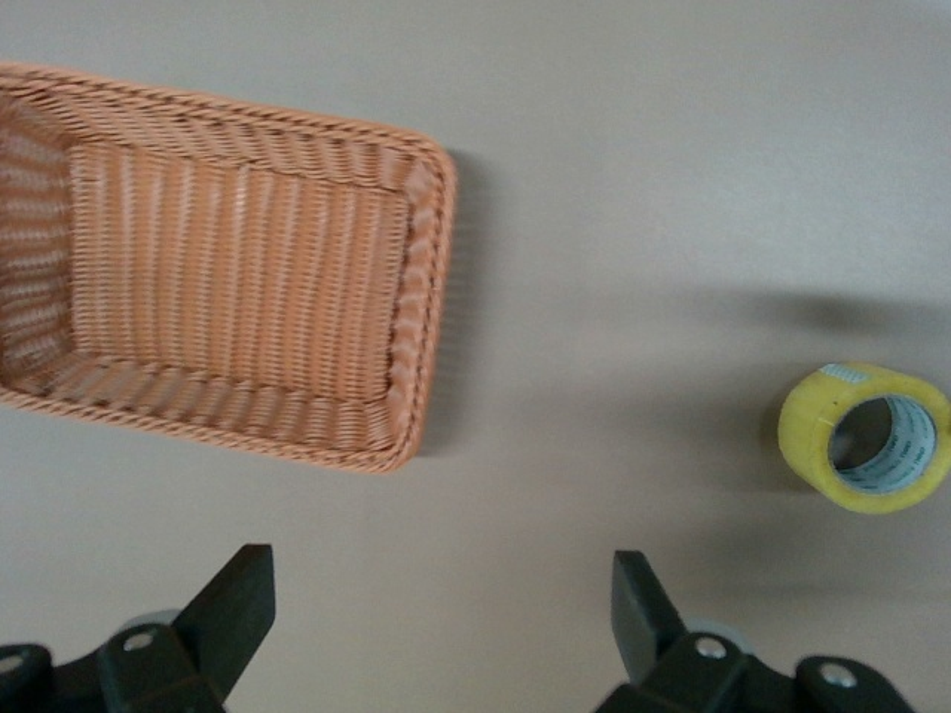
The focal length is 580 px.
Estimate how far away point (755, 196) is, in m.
0.442
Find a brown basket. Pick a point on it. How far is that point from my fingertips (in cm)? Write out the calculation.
Where the fingertips would meet: at (444, 580), depth ~ 16.4 cm
Brown basket: at (424, 297), depth ~ 40.5 cm
Forward = object depth - fingertip depth = 40.5 - 16.4 = 24.1 cm
Right of the fingertips ~ -2.9 cm
Down from the fingertips ~ -10.8 cm
Straight-line distance = sqrt(forward**2 + right**2 + down**2) = sqrt(24.1**2 + (-2.9)**2 + (-10.8)**2) = 26.6 cm
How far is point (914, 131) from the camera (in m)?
0.428
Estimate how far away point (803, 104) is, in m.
0.428
